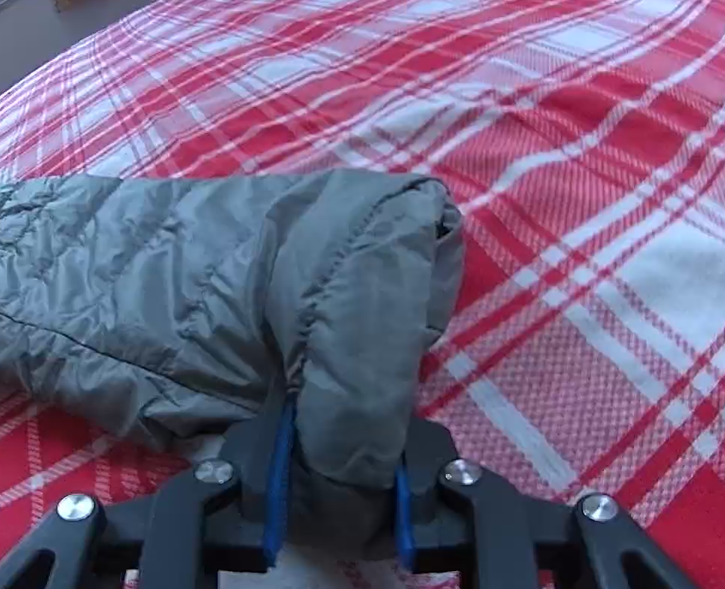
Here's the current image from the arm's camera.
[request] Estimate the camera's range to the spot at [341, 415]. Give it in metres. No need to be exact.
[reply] 0.09 metres.
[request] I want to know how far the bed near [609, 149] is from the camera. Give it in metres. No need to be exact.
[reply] 0.20 metres.
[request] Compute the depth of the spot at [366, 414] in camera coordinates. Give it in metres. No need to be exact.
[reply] 0.09 metres.
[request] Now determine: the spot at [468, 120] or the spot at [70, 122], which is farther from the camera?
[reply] The spot at [70, 122].
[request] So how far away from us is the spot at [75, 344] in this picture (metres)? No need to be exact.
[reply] 0.13 metres.
